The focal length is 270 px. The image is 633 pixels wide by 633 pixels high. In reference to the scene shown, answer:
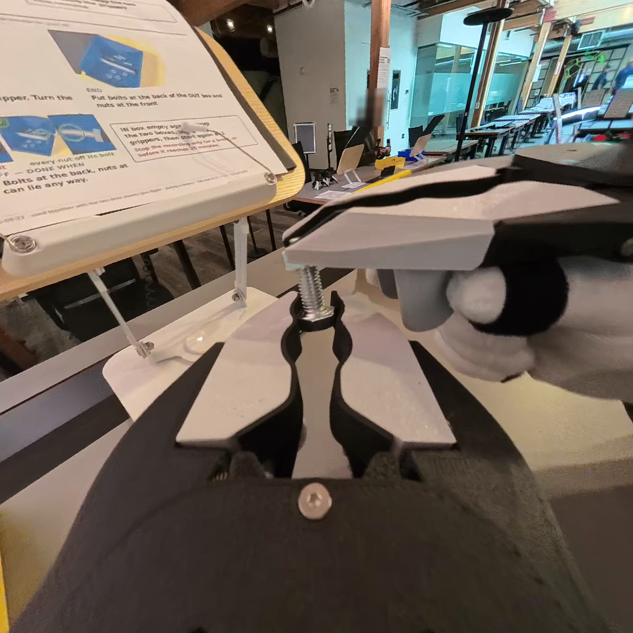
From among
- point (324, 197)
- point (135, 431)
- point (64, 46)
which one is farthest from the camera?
point (324, 197)

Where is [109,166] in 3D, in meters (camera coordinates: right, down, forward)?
(-0.164, -0.118, 0.210)

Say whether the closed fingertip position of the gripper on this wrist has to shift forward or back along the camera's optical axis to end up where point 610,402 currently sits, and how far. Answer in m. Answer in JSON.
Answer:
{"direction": "forward", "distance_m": 0.092}

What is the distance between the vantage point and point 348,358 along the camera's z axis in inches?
3.38

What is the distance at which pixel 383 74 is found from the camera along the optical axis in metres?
3.674

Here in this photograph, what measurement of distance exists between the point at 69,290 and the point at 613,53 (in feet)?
28.421

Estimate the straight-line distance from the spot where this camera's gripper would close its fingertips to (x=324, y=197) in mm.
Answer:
2424

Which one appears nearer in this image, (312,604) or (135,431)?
(312,604)

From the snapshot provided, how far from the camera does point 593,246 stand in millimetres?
75

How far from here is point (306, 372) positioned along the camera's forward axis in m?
0.292

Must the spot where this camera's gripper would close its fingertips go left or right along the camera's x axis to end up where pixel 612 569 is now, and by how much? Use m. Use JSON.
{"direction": "right", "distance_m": 0.172}

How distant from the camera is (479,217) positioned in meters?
0.079

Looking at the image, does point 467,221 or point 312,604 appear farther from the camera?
point 467,221

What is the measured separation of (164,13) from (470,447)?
466 mm

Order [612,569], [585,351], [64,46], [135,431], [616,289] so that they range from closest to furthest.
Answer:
1. [135,431]
2. [616,289]
3. [585,351]
4. [612,569]
5. [64,46]

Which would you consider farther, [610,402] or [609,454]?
[610,402]

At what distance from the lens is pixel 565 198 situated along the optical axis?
0.277 feet

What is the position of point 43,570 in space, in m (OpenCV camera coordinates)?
(-0.181, 0.169, 0.177)

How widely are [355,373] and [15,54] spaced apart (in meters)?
0.348

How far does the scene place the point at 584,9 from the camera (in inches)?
179.45

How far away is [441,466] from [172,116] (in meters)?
0.337

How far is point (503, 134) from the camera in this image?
4.296 m

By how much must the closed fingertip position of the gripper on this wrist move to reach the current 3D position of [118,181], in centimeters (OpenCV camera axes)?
(-15.6, -9.6, 6.6)

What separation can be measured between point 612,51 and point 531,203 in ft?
27.499

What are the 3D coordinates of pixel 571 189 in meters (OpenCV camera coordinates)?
(0.087, -0.043, 0.090)

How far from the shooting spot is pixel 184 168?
9.39 inches

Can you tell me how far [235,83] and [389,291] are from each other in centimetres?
32.5
